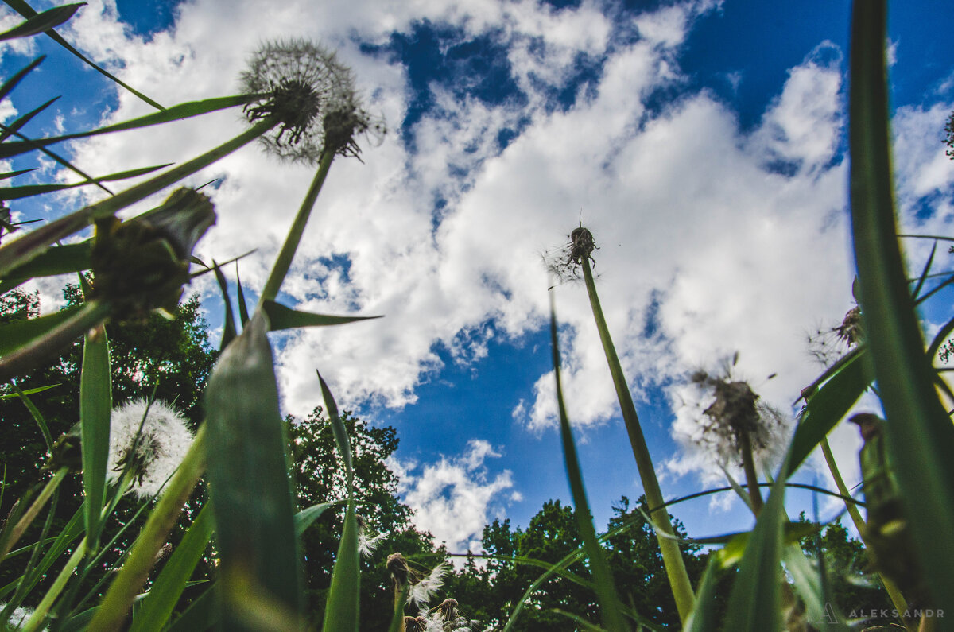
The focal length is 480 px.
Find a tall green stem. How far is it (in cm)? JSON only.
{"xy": [643, 463], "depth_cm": 20.6}
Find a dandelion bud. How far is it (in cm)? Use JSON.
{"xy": [149, 254], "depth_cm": 10.0}
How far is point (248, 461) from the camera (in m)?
0.076
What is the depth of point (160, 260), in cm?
10.1
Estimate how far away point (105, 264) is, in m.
0.097
